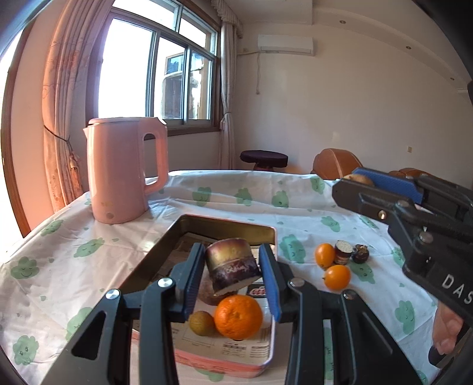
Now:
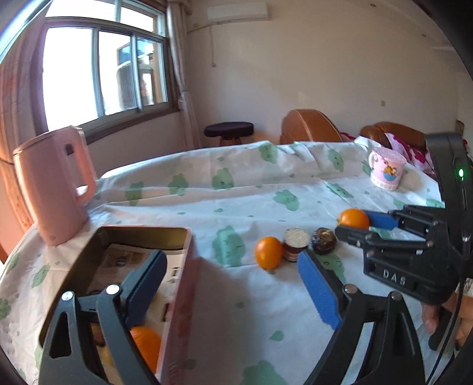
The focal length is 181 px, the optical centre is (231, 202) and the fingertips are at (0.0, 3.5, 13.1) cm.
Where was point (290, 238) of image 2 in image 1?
[340, 246]
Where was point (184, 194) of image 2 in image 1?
[250, 205]
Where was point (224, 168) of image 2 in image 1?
[283, 191]
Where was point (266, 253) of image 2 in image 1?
[324, 254]
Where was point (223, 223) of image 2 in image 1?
[286, 232]
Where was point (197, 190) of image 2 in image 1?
[260, 204]
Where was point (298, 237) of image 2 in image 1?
[345, 246]
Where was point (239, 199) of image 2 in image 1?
[294, 218]
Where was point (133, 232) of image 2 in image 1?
[216, 225]
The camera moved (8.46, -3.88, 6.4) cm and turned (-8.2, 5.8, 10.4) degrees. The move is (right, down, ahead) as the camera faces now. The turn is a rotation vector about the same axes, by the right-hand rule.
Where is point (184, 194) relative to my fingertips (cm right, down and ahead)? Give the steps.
Match in image 1: (250, 205)
Lens distortion: small
With the camera's turn undone = (250, 205) rotated by (8.2, -5.8, -10.4) degrees = (230, 177)
Parallax in x = 230 − 184 = 46 px
Pixels from centre = 230 − 231 = -1 px
Depth = (focal length × move right − pixels from centre × move ahead) ÷ parallax = (181 × 8.46 − (-1) × 6.4) ÷ 46 = (1531.26 − (-6.4)) ÷ 46 = 1537.66 ÷ 46 = 33.4 cm
Right of the camera ≈ -8.9 cm
Down from the camera ≈ -1.5 cm
Offset = (right, down, depth) − fingertips = (-8.9, -1.5, 33.4) − (0.0, 3.5, 13.1) = (-8.9, -5.0, 20.3) cm
If I closed now, would that point be between the fingertips? no
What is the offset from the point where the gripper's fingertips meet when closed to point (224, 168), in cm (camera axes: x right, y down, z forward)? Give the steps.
Match in image 1: (283, 191)
Lens distortion: small
With the camera's turn undone = (283, 191) rotated by (8.2, -5.8, -10.4) degrees = (260, 158)
Parallax in x = 260 − 224 = 36 px
Pixels from centre = 260 − 231 = 29 px
Depth = (focal length × move right − pixels from centre × move ahead) ÷ parallax = (181 × 8.46 − 29 × 6.4) ÷ 36 = (1531.26 − 185.6) ÷ 36 = 1345.66 ÷ 36 = 37.4 cm
Right of the camera = (x − centre x) × depth ÷ focal length = (224 − 231) × 37.4 ÷ 181 = -1.4 cm
Down from the camera = (y − centre y) × depth ÷ focal length = (168 − 202) × 37.4 ÷ 181 = -7.0 cm
Offset = (right, down, depth) − fingertips = (-1.4, -7.0, 37.4) − (0.0, 3.5, 13.1) = (-1.4, -10.5, 24.3) cm
If I closed now, would that point be between the fingertips? no
